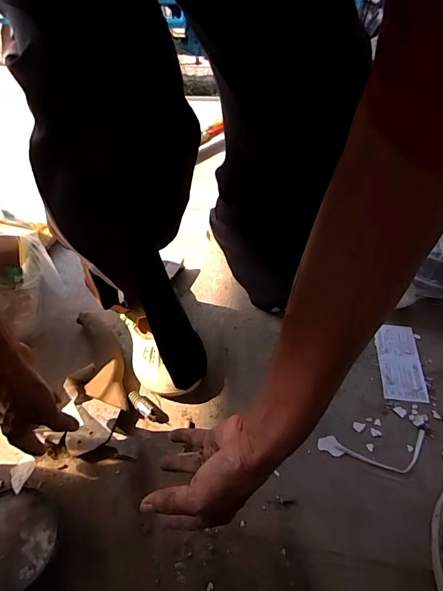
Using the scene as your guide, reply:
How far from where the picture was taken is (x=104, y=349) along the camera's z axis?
0.541m

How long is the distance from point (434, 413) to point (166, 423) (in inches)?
14.53

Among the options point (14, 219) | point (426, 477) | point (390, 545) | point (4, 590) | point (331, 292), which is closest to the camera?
point (331, 292)

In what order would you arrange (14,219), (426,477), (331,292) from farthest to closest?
(14,219)
(426,477)
(331,292)

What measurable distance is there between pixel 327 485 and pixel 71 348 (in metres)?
0.440

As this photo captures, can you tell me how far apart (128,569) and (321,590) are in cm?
20.9

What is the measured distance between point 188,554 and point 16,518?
195 mm

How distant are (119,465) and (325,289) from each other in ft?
1.242

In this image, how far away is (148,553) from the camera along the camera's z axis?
15.76 inches

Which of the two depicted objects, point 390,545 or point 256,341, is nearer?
point 390,545

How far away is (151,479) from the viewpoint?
45.2cm

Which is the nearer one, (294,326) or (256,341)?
(294,326)

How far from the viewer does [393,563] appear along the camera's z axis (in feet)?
1.263

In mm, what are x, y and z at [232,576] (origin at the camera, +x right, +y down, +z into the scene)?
(12, 304, 384)

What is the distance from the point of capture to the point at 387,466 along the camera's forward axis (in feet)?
1.450

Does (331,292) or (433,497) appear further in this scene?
(433,497)

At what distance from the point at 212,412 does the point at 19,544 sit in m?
0.258

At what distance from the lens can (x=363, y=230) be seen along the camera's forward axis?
217 mm

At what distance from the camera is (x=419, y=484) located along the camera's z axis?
44.0 cm

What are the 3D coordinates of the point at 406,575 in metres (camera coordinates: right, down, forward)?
(0.197, 0.298, 0.377)

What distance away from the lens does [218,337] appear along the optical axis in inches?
22.87

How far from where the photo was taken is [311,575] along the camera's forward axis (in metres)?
0.381

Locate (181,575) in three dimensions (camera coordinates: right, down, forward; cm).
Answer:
(-4.3, 30.4, 38.5)
